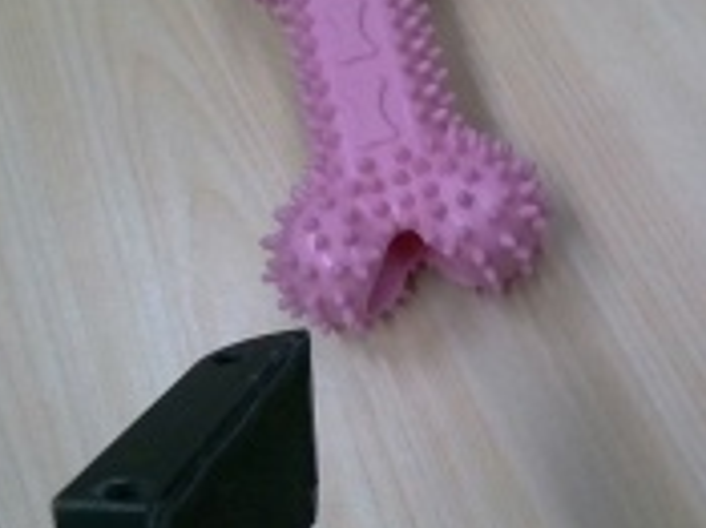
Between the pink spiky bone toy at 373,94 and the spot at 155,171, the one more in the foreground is the pink spiky bone toy at 373,94.
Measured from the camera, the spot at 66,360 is 21.6 cm away.
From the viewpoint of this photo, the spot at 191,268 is 21.5 cm away.
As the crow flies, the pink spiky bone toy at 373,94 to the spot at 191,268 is 6.2 cm.
